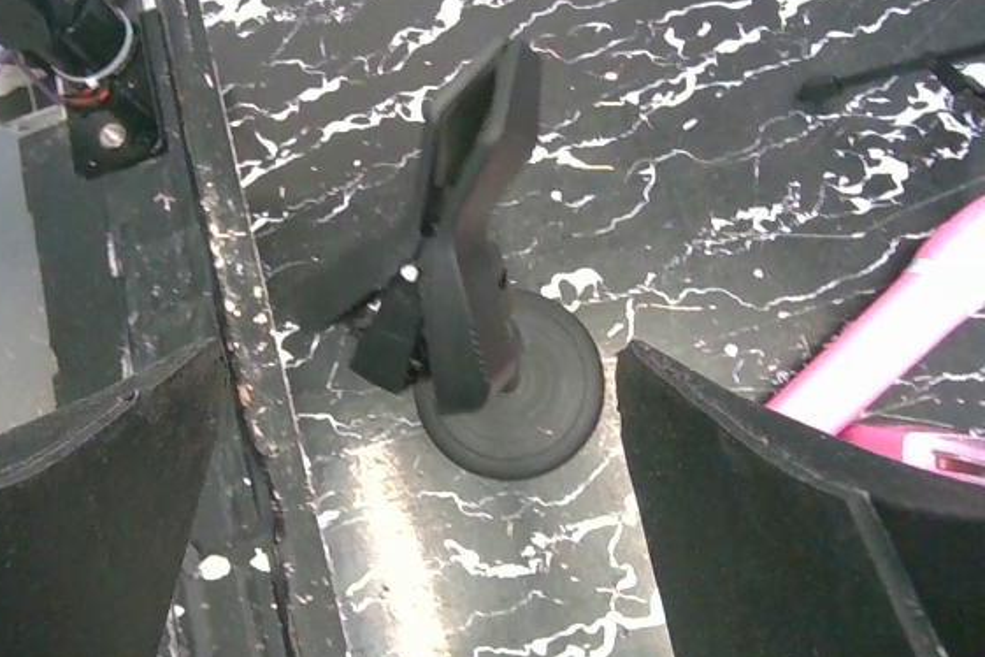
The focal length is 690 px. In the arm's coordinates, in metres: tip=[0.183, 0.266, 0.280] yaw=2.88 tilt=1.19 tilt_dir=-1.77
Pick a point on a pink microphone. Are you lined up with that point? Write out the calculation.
Pink microphone: pixel (940, 292)
Where the gripper would land if lowered straight down: (495, 444)
Offset right in the picture ≈ 0.231 m
Offset up in the picture ≈ 0.069 m
Picture right, in the arm's axes = (cos(yaw), sin(yaw)) = (cos(2.88), sin(2.88)) = (-0.966, 0.259)
Picture up, in the arm's axes = (-sin(yaw), cos(yaw)) = (-0.259, -0.966)
Move = offset right · picture right + offset up · picture up = 0.231 · (-0.966, 0.259) + 0.069 · (-0.259, -0.966) = (-0.241, -0.007) m
Target = tip + move = (0.183, 0.266) + (-0.241, -0.007) = (-0.058, 0.259) m
Distance to move = √((-0.241)² + (-0.007)²) = 0.241 m
Lined up (within 0.02 m)? 0.241 ≥ 0.02, so no
